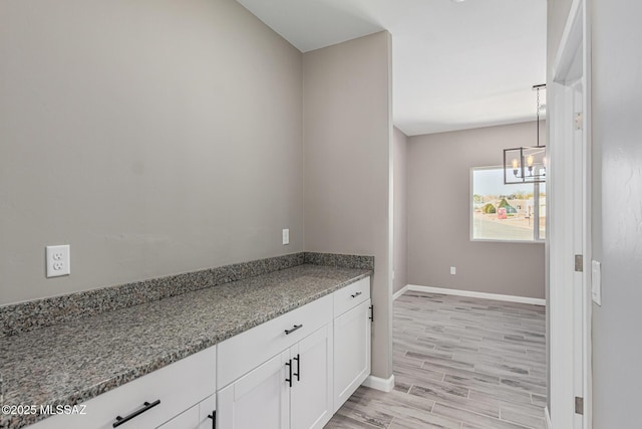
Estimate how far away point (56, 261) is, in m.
1.30
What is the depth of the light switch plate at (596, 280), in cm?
98.4
